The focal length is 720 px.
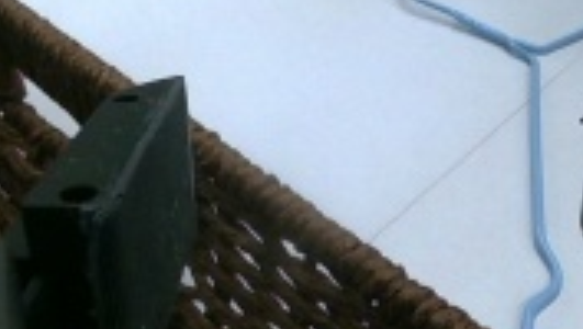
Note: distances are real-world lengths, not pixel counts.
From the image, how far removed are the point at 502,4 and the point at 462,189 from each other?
0.15m

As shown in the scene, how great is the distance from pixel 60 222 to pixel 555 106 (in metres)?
0.33

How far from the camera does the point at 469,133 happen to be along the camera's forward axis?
1.144 feet

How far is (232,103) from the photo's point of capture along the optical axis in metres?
0.36

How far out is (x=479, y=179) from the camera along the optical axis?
327mm

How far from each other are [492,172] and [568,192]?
0.04 metres

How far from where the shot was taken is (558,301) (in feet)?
0.93

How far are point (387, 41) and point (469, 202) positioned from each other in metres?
0.12

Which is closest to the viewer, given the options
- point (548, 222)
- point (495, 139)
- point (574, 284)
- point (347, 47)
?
point (574, 284)

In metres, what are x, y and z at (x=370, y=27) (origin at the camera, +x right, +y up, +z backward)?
(0.045, 0.077, -0.405)

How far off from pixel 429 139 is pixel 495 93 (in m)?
0.05

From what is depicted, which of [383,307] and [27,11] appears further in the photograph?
[27,11]

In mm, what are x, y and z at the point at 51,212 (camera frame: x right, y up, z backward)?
(-25, -5, -78)

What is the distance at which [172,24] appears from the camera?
40.0 cm

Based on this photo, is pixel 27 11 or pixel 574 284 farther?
pixel 574 284

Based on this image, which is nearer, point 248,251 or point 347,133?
point 248,251

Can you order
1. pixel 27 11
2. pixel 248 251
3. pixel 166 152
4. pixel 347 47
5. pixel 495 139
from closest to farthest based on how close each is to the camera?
1. pixel 166 152
2. pixel 248 251
3. pixel 27 11
4. pixel 495 139
5. pixel 347 47

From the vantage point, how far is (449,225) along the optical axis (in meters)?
0.31

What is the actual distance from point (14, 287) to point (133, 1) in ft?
1.18

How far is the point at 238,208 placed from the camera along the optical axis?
0.594 feet

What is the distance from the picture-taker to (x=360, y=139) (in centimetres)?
34.3

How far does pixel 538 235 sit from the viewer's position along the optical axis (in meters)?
0.30

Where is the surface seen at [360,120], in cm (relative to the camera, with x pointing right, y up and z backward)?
(3.5, 2.2, -35.3)
